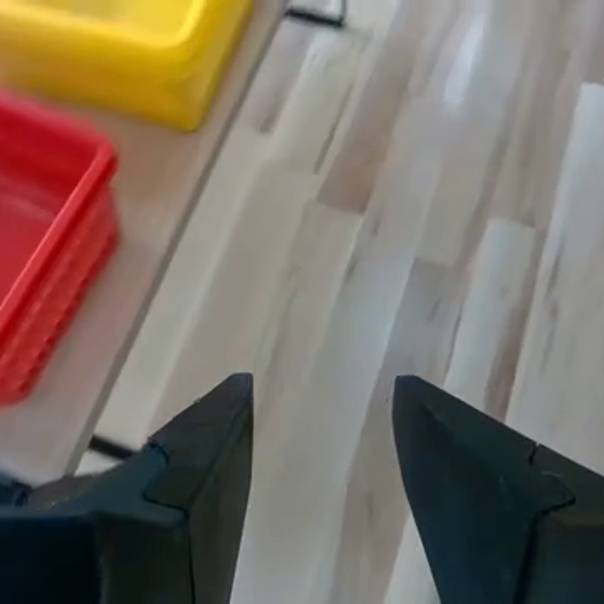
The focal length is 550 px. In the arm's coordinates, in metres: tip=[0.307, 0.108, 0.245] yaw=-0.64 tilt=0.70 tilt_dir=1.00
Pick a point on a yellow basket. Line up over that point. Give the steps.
Yellow basket: at (124, 56)
Spot straight below the gripper: (323, 472)
Offset right in the picture ≈ -0.081 m
Offset up in the picture ≈ 0.156 m
Picture right, in the arm's axes = (cos(yaw), sin(yaw)) = (cos(-0.64), sin(-0.64)) = (0.802, -0.597)
Picture up, in the arm's axes = (-sin(yaw), cos(yaw)) = (0.597, 0.802)
Move = offset right · picture right + offset up · picture up = -0.081 · (0.802, -0.597) + 0.156 · (0.597, 0.802) = (0.028, 0.173) m
New position = tip + move = (0.307, 0.108) + (0.028, 0.173) = (0.335, 0.281) m
Distance to move = √(0.028² + 0.173²) = 0.175 m
Lined up before moving (within 0.02 m)? 0.175 ≥ 0.02, so no
